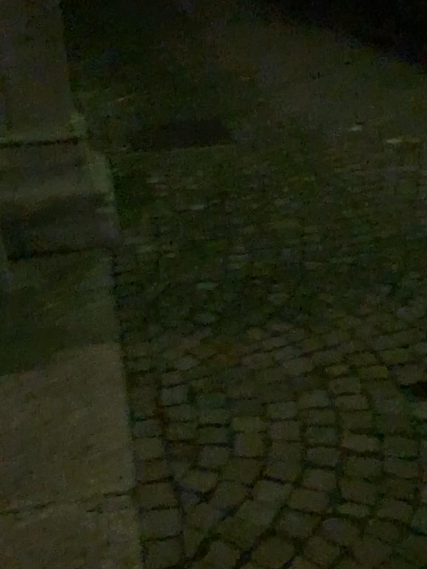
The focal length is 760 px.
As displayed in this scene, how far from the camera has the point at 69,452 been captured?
2172 millimetres

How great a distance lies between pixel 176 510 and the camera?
1939mm

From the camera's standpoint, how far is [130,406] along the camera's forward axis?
237 centimetres

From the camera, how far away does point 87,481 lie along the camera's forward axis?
2.05 metres

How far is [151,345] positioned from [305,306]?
24.8 inches

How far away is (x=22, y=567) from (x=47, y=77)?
87.6 inches

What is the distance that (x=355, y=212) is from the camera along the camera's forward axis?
12.2ft

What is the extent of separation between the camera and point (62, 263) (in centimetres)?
334

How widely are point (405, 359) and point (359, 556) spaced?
0.90 meters

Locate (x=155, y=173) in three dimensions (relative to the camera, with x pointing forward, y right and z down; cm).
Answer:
(441, -34, -64)

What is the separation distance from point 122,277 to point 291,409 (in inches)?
45.1

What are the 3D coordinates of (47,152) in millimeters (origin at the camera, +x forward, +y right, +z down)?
(3421, -743, -591)

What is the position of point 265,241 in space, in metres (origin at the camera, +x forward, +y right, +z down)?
(3.50, 0.24, -0.20)

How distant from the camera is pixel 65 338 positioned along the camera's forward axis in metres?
2.79

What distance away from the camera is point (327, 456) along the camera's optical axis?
6.97 ft

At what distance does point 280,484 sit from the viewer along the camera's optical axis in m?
2.02
